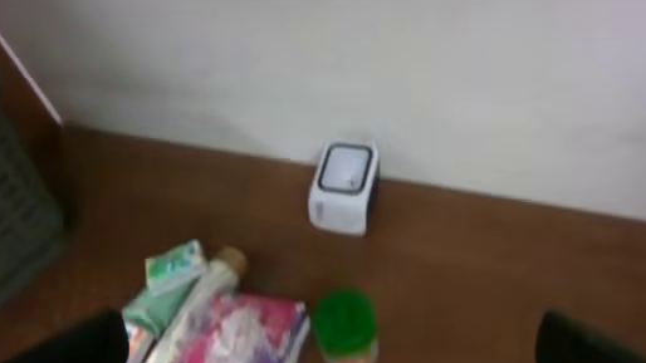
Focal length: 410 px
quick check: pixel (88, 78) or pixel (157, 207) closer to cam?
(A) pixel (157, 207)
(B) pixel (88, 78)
A
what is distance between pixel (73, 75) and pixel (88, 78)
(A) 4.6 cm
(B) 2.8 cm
A
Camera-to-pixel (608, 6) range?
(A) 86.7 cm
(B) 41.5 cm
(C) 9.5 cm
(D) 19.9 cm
B
